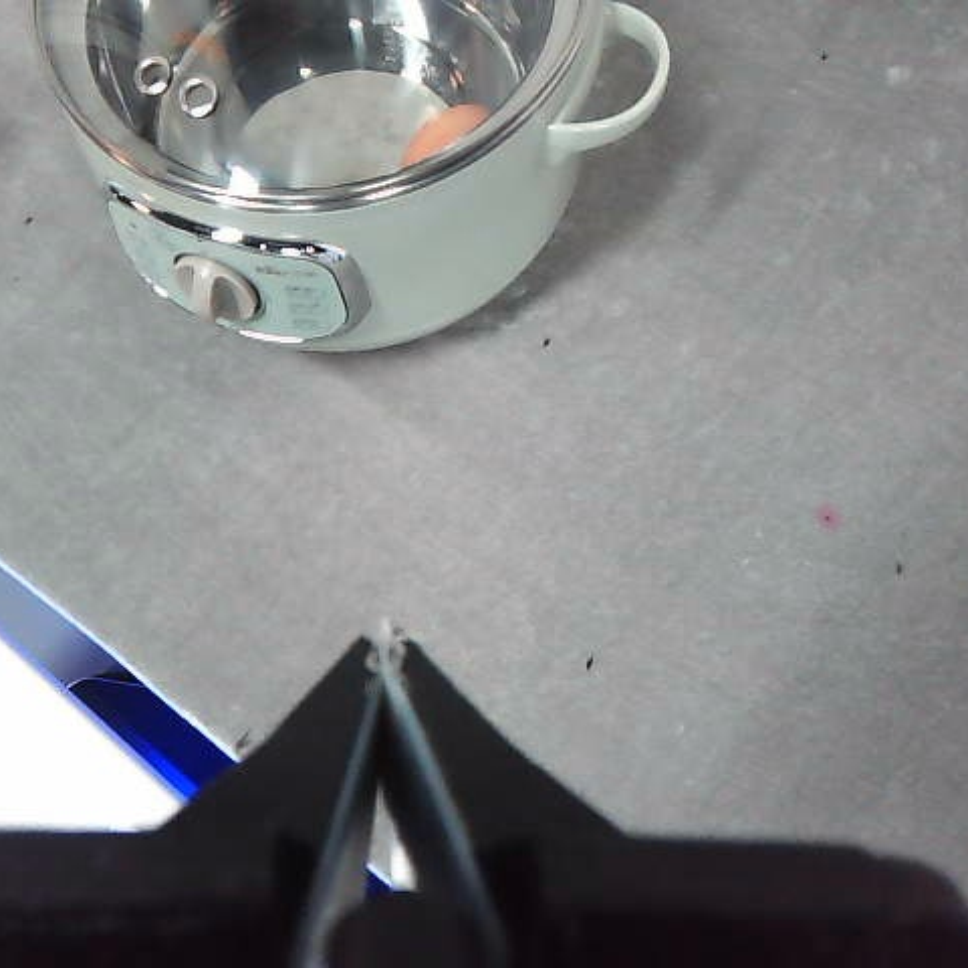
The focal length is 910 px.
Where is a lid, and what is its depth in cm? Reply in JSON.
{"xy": [253, 101], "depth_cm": 50.3}
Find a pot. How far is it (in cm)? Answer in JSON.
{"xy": [321, 220], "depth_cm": 35.7}
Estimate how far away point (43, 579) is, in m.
0.445
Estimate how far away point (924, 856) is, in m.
0.378
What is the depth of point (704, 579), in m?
0.423
